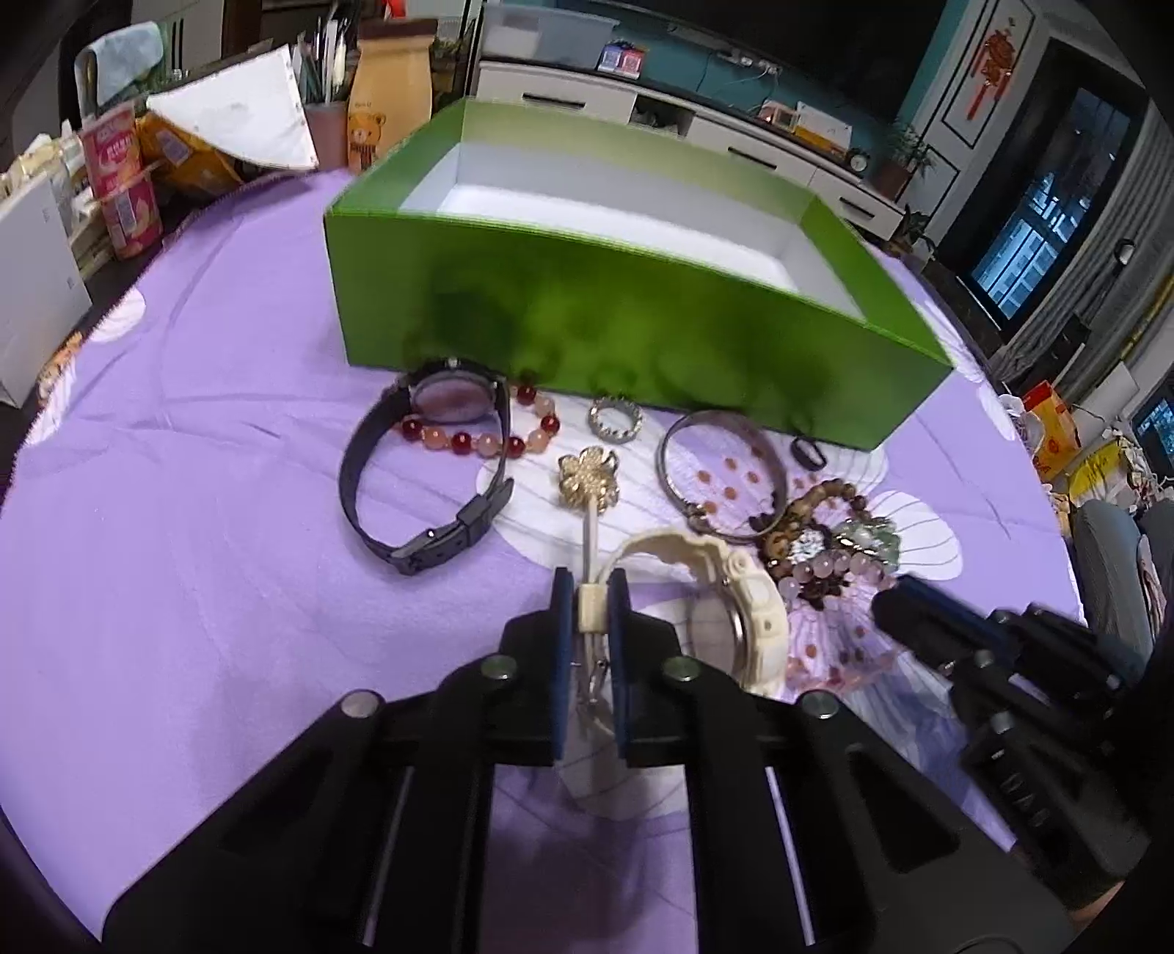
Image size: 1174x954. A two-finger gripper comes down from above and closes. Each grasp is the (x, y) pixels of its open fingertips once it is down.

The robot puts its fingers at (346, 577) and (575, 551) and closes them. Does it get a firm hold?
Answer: No

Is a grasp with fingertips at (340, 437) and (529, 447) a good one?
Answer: Yes

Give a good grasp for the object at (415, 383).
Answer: [[324, 456], [544, 476]]

